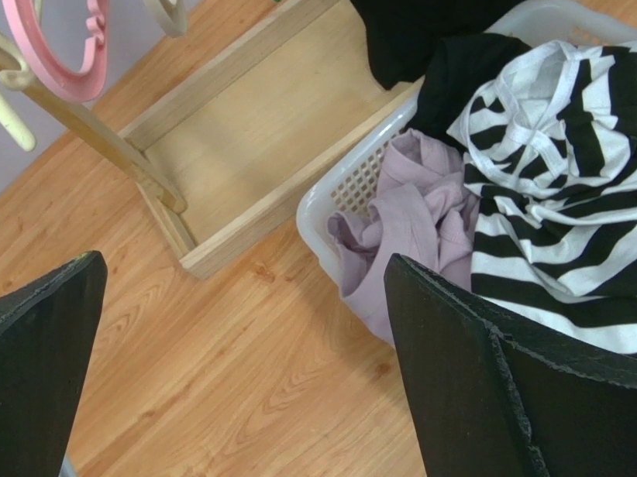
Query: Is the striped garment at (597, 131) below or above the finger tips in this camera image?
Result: Above
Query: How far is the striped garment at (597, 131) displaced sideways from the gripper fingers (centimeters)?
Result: right by 27.8
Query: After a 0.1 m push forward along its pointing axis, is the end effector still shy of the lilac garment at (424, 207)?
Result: Yes
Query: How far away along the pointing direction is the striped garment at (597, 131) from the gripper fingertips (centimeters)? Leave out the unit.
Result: 22.1
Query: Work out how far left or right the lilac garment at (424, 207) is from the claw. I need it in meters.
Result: right by 0.150
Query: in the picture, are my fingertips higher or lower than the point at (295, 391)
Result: Higher
